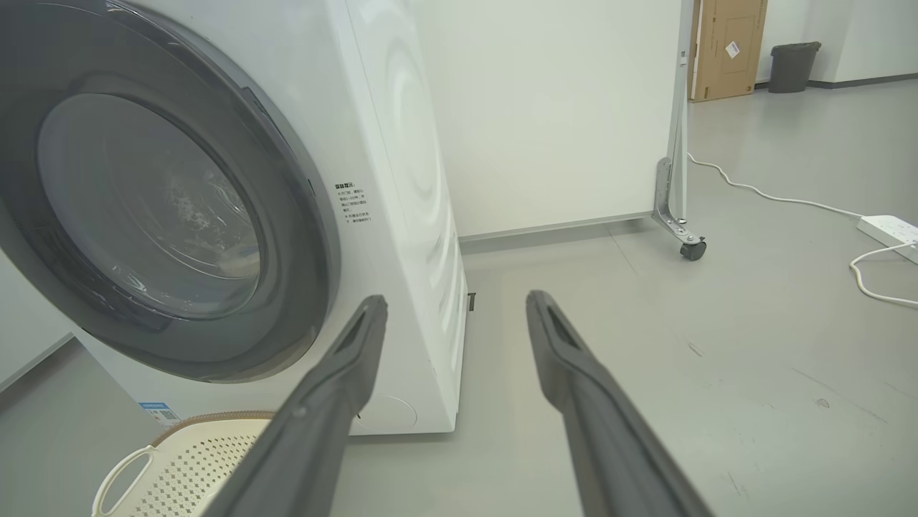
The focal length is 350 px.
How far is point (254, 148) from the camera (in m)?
0.338
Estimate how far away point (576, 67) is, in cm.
87.7
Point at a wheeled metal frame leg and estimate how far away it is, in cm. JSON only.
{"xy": [693, 243], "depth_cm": 93.7}
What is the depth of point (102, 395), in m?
0.875
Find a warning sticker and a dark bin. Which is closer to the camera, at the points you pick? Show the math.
Warning sticker: at (352, 198), depth ≈ 39.3 cm
Dark bin: at (792, 56), depth ≈ 215.0 cm
Compare the depths: 39.3 < 215.0
Answer: warning sticker
